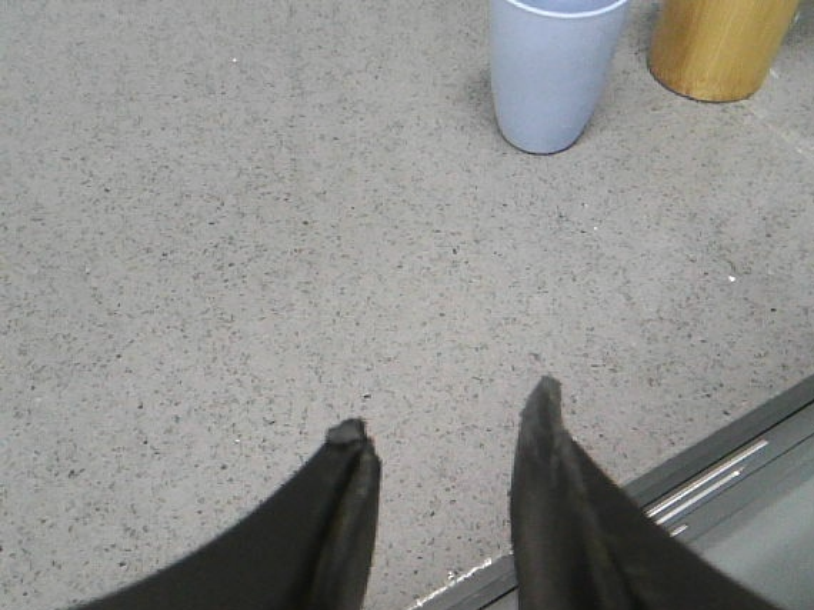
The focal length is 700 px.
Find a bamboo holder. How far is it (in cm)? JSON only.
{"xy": [714, 50], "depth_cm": 44.6}
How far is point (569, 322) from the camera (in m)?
0.376
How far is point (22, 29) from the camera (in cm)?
51.1
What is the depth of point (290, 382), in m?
0.353
